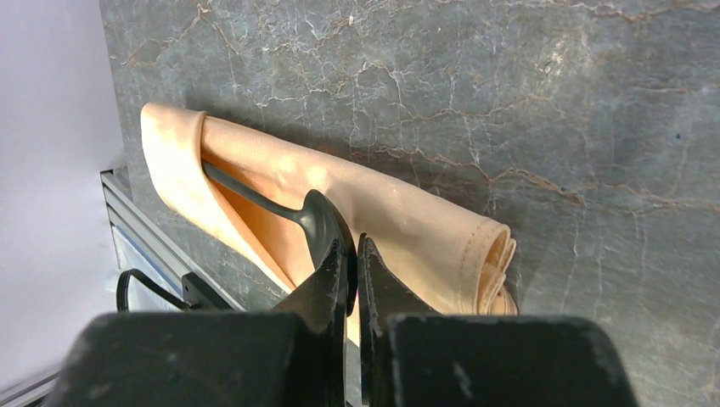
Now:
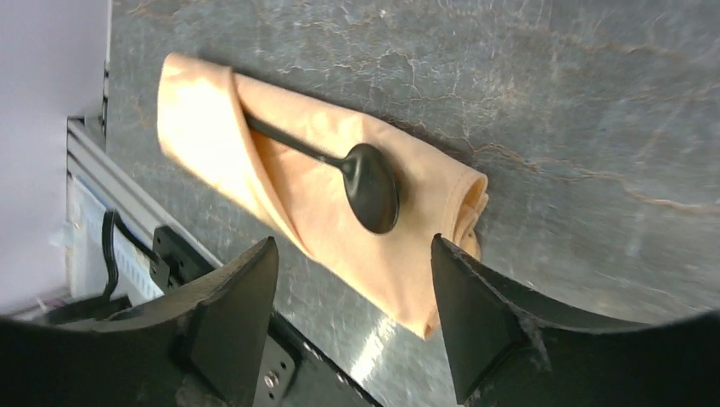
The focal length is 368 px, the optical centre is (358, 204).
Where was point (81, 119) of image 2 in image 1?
[111, 172]
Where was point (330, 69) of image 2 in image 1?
[307, 96]
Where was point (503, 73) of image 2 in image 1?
[513, 72]
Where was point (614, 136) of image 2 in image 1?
[699, 144]
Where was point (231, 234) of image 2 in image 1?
[248, 281]
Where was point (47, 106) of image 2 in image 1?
[79, 165]
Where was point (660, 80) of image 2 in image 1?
out of view
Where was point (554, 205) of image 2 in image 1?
[613, 248]
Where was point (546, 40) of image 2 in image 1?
[568, 16]
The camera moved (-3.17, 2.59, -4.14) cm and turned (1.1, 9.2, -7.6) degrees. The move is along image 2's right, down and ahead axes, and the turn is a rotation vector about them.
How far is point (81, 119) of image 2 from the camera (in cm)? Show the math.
Same point in image 1: (111, 172)
Lens distortion: small
Corrected for the turn = (111, 172) rotated by (-1.1, -9.2, 7.6) degrees = (22, 134)
Disparity in x = 22 - 81 = -59 px
Pixels from centre = 22 - 358 = -336 px
Depth = (focal length * move right - pixels from centre * move ahead) / disparity = (368 * (-3.17) - (-336) * (-4.14)) / (-59) = (-1166.56 - 1391.04) / (-59) = -2557.6 / (-59) = 43.3 cm
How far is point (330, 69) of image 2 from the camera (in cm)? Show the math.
Same point in image 1: (307, 96)
Lens distortion: small
Corrected for the turn = (307, 96) rotated by (-1.1, -9.2, 7.6) degrees = (260, 90)
Disparity in x = 260 - 330 = -70 px
Pixels from centre = 260 - 358 = -98 px
Depth = (focal length * move right - pixels from centre * move ahead) / disparity = (368 * (-3.17) - (-98) * (-4.14)) / (-70) = (-1166.56 - 405.72) / (-70) = -1572.28 / (-70) = 22.5 cm
